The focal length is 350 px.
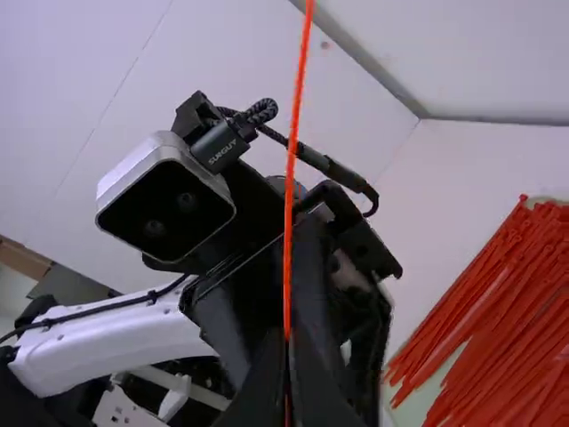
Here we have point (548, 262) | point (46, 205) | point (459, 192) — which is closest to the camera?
point (548, 262)

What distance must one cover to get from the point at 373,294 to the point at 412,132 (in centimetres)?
78.9

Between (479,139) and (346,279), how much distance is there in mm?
628

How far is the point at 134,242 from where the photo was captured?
146mm

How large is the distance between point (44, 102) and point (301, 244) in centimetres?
79.1

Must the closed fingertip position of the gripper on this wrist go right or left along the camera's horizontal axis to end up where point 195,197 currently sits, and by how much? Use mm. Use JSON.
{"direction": "left", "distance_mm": 37}

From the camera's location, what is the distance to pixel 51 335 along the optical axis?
0.29 m

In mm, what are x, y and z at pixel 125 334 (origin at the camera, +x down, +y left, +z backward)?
(94, 129, -280)

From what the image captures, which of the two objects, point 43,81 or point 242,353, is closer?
point 242,353

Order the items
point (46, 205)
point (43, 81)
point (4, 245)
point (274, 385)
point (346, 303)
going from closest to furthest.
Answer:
point (274, 385) < point (346, 303) < point (43, 81) < point (46, 205) < point (4, 245)

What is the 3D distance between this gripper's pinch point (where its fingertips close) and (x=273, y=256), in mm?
69

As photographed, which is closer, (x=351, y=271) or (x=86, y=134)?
(x=351, y=271)

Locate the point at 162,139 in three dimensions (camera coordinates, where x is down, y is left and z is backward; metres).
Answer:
(-0.031, 0.049, -0.139)

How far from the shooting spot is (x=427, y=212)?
2.192 feet

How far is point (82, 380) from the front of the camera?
0.30 m

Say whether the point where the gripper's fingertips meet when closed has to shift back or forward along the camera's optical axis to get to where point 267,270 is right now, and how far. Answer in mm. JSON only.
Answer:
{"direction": "forward", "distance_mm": 67}

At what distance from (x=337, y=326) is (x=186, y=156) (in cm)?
8.6

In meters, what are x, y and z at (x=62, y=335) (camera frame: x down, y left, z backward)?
(0.099, 0.188, -0.291)

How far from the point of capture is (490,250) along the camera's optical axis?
1.634 ft

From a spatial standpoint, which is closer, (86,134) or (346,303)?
(346,303)

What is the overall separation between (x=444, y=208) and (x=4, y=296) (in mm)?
3659

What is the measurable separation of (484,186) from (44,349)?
0.63 metres

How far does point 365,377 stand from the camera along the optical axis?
0.13 meters

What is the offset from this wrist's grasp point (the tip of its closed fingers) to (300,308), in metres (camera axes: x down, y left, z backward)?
(-0.001, -0.005, -0.034)

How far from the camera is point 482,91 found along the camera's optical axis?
628 mm

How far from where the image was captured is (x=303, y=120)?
813 mm

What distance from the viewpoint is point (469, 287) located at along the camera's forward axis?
1.623ft
